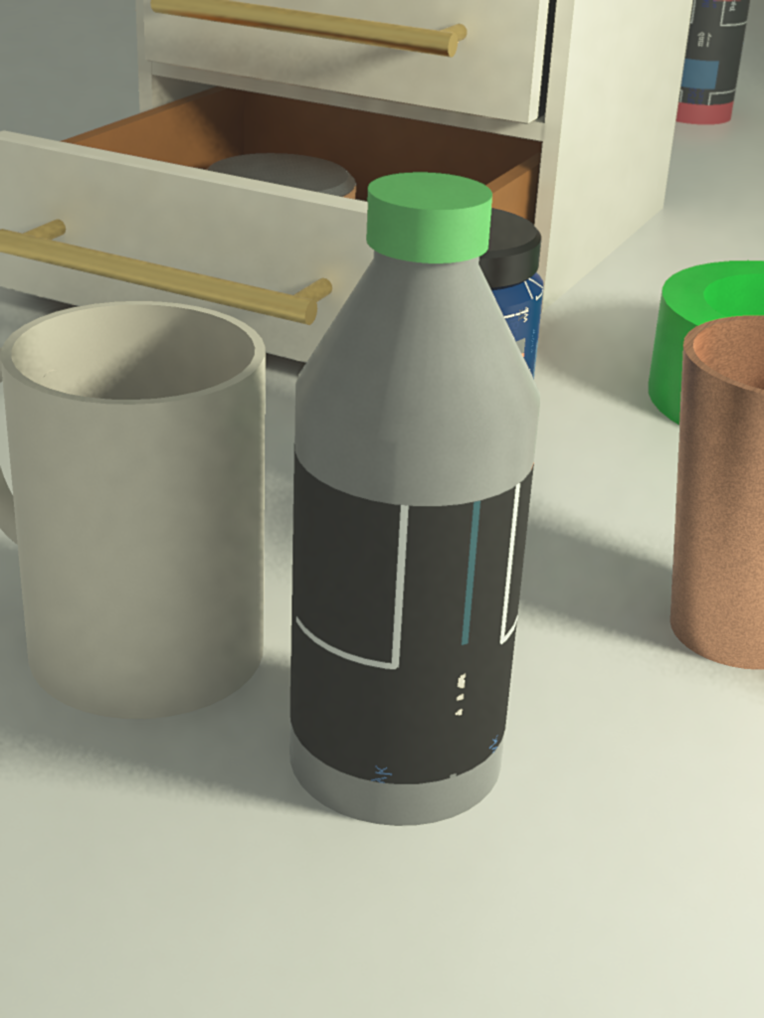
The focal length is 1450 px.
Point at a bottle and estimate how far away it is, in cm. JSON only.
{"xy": [410, 519], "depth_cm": 35.7}
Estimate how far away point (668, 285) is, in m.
0.658
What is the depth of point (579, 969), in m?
0.363
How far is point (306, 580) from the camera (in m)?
0.384
